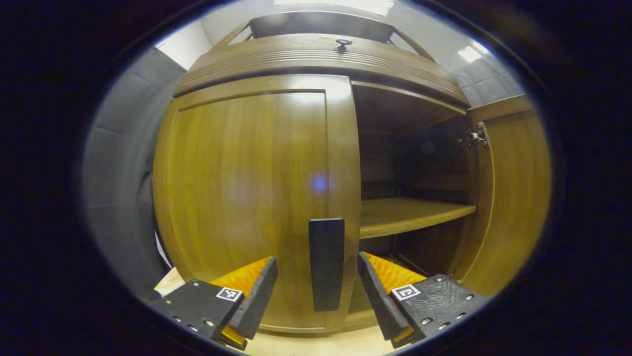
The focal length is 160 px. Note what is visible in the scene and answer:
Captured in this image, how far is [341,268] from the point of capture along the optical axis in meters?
0.135

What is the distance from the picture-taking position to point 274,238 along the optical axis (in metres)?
0.161

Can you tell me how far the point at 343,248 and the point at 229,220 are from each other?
12.7 centimetres

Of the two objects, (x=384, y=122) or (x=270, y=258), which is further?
(x=384, y=122)

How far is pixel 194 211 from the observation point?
0.150 m

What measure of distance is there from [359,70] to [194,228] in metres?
0.336

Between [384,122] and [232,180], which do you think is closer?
[232,180]

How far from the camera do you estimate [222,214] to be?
155mm

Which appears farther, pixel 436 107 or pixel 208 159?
pixel 436 107

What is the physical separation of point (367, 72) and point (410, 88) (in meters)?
0.082

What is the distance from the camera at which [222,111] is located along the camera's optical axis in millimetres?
154

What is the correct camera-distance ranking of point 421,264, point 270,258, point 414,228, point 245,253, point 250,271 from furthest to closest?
1. point 421,264
2. point 414,228
3. point 245,253
4. point 270,258
5. point 250,271

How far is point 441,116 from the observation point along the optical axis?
241 mm

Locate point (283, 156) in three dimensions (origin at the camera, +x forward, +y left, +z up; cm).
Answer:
(16.1, 3.3, 2.9)

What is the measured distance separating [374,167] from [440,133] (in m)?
0.276

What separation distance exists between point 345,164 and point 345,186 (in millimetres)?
26

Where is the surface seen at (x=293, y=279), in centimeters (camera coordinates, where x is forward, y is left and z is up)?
(16.2, 2.8, -14.0)

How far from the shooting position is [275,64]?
160 mm

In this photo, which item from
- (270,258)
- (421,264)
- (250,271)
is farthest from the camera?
(421,264)

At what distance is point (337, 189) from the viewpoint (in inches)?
6.47

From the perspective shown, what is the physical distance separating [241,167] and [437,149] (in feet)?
1.431

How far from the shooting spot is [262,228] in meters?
0.160

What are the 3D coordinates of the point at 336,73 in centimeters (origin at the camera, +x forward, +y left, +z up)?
(17.5, -3.1, 17.4)
